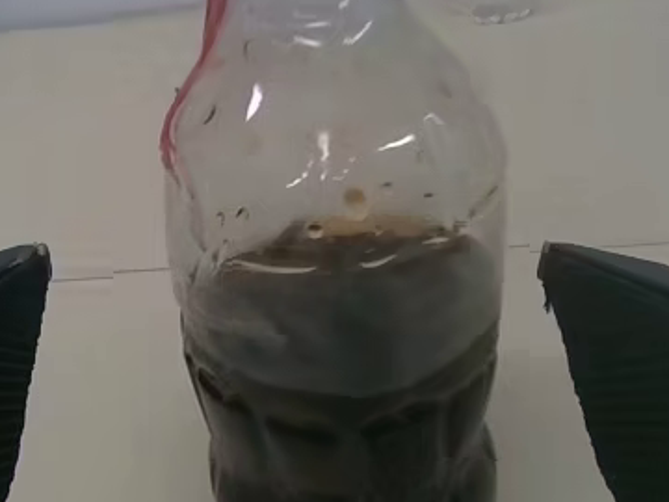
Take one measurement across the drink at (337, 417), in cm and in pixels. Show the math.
Actual size ≈ 5.5 cm
Opposite edges: (205, 415), (482, 420)
Size in the image = √((482 − 205)² + (420 − 415)²) = 277 px
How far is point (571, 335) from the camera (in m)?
0.10
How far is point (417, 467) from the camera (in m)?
0.14
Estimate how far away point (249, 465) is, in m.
0.15
